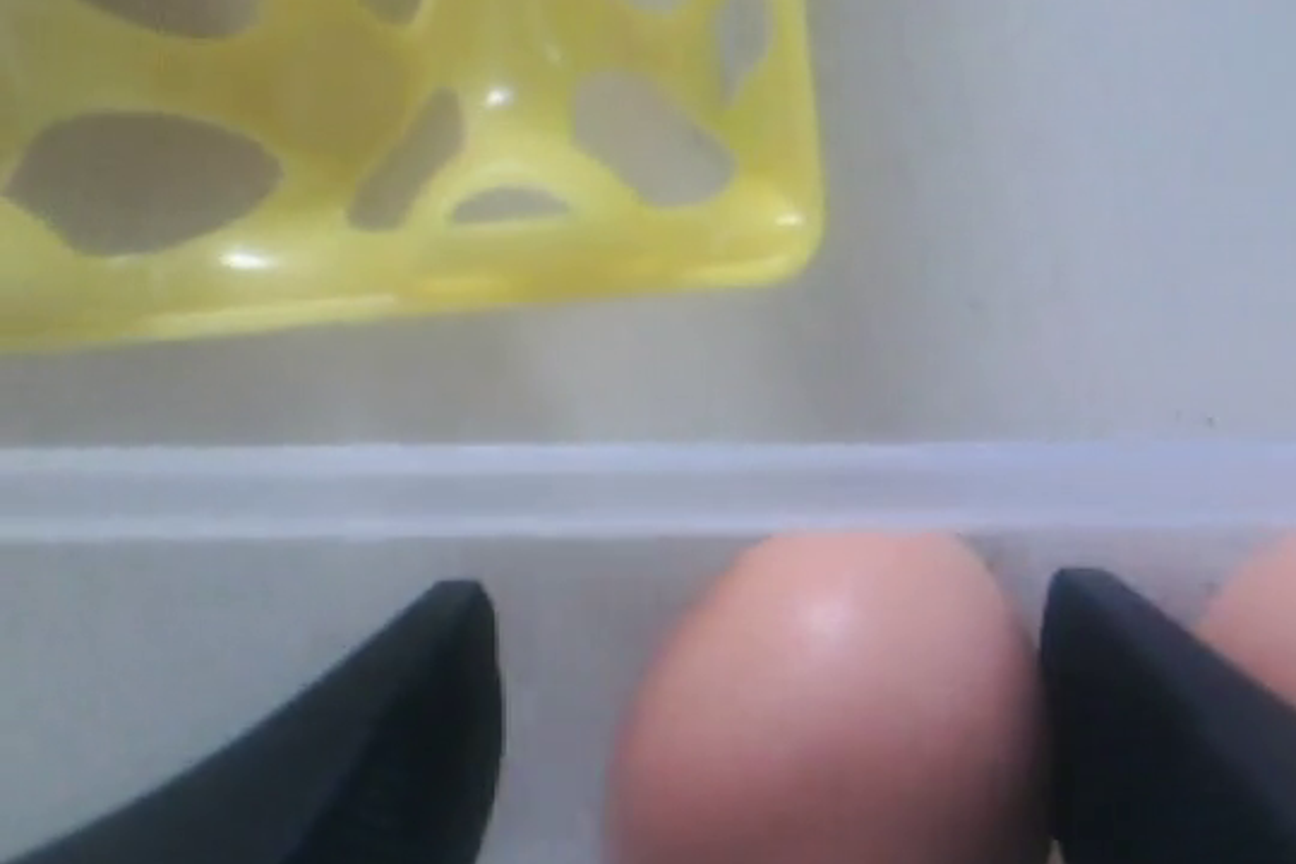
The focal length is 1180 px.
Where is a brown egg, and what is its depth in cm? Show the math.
Location: (829, 819)
Edge pixels: (610, 802), (1040, 802)
Size in the image = 1040 - 610 = 430 px
Physical size ≈ 4.1 cm
Distance = focal length × physical size / size in the image = 1180 × 4.1 / 430 = 11.3 cm
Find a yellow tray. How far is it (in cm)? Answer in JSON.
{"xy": [274, 121], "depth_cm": 13.1}
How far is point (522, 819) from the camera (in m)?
0.137
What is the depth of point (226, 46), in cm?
12.8
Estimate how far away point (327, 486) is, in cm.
13.4
